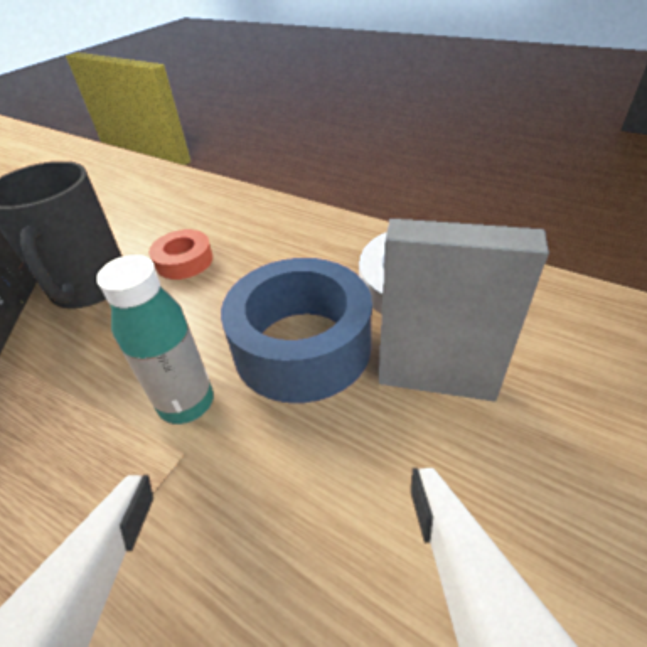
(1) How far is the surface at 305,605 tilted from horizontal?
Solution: 0 deg
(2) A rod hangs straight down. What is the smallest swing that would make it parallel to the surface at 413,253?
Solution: 0 deg
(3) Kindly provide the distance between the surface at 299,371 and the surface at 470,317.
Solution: 4.5 inches
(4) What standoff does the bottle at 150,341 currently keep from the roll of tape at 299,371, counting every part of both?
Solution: 0.8 inches
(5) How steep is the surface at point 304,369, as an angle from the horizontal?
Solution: 90 deg
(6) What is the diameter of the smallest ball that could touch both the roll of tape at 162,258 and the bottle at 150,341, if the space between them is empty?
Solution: 5.0 inches
